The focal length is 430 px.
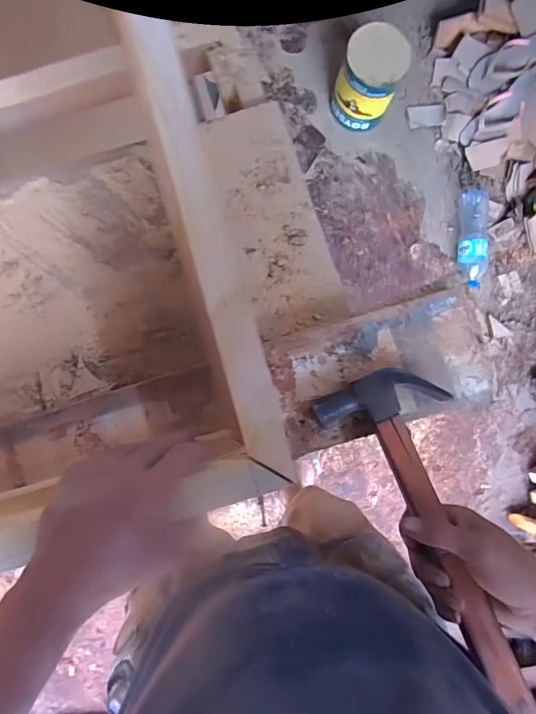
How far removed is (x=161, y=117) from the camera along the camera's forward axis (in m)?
0.33

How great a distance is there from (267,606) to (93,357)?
0.29 metres

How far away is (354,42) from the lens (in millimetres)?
1068

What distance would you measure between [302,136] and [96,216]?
1017mm

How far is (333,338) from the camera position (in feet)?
1.40

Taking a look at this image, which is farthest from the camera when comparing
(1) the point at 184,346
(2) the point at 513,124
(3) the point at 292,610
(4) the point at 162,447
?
(2) the point at 513,124

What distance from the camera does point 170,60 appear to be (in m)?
0.33

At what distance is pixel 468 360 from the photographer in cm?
42.5

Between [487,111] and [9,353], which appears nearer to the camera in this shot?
[9,353]

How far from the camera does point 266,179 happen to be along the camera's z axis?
460mm

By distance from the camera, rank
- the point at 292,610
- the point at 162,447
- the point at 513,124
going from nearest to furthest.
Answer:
the point at 292,610
the point at 162,447
the point at 513,124

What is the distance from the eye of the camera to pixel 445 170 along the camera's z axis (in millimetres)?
1293

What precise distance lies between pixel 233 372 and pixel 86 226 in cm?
25.4

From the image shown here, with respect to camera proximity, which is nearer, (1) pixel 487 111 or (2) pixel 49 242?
(2) pixel 49 242

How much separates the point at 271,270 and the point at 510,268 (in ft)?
3.63

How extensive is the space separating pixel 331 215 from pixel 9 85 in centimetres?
95.3

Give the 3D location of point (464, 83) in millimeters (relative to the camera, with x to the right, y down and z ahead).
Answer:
(581, -807, 1261)

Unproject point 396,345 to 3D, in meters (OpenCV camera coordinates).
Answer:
(0.128, -0.012, 0.424)

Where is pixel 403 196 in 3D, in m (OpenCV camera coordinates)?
(0.408, -0.482, 1.281)

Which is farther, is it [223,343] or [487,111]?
[487,111]

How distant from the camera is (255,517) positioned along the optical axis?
1222mm

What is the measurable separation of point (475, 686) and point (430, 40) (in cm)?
160.5

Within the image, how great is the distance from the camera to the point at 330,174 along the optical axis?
127.9 centimetres
